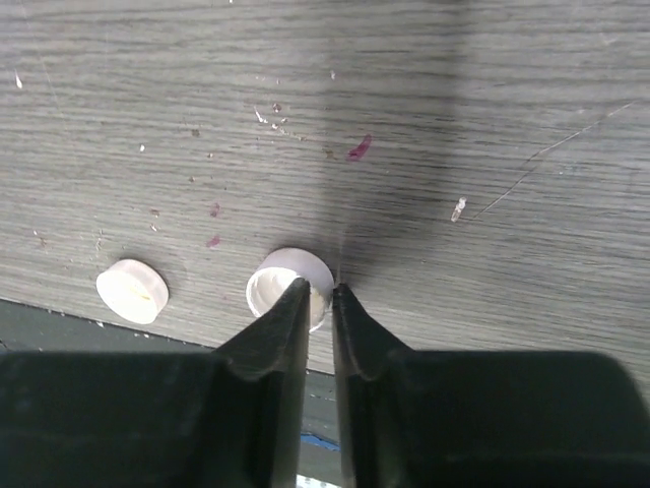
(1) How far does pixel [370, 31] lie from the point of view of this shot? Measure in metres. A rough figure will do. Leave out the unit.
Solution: 0.10
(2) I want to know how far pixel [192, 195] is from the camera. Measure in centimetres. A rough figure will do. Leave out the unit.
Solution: 15
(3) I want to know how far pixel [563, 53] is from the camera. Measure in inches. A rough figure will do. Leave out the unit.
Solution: 4
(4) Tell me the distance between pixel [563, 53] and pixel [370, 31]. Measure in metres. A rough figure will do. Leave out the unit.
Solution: 0.05
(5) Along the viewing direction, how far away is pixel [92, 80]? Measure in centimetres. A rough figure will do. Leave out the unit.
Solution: 13
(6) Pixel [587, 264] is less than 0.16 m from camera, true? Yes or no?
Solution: Yes.
